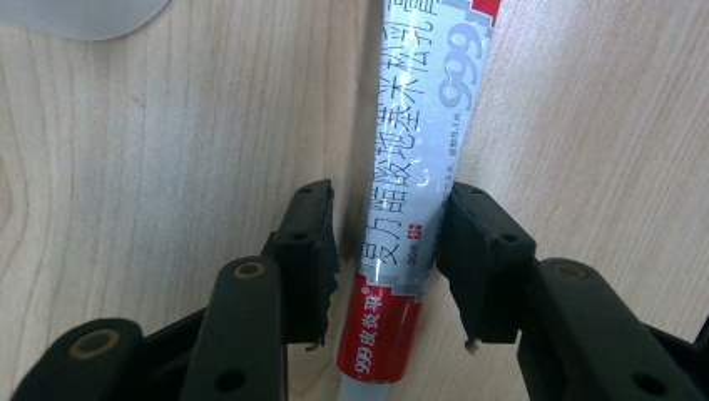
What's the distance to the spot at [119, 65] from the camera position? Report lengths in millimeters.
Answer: 98
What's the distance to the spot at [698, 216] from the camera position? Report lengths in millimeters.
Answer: 110
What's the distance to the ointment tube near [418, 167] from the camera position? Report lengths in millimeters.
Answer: 80
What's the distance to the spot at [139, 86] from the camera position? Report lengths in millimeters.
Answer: 99
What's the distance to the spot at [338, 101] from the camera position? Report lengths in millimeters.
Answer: 101
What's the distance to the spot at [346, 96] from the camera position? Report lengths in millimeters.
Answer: 101
